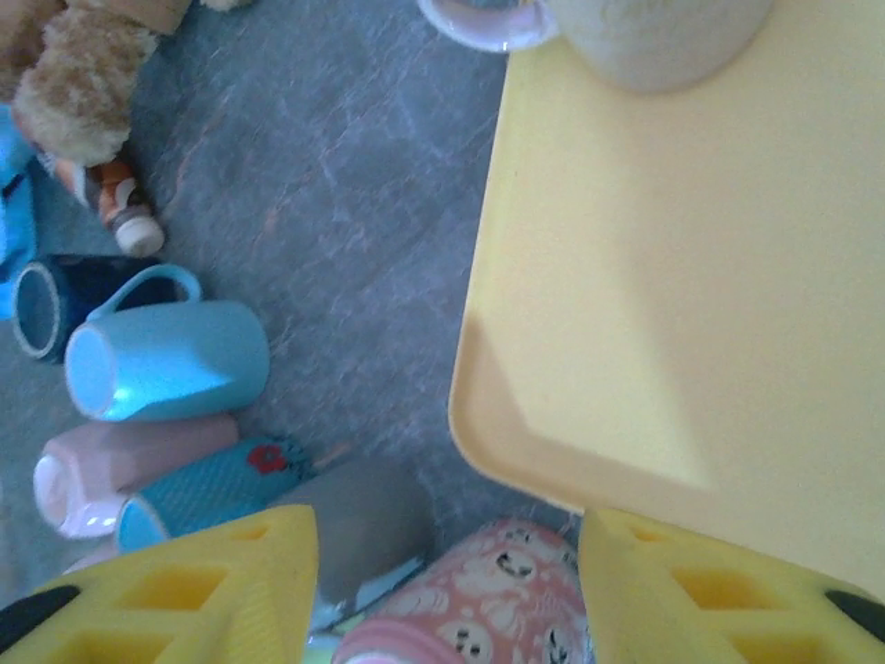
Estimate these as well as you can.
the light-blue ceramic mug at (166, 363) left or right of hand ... left
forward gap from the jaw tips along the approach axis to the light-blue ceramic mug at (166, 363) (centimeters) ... 22.0
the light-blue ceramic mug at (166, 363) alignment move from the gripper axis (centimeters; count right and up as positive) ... (-17.4, -9.2)
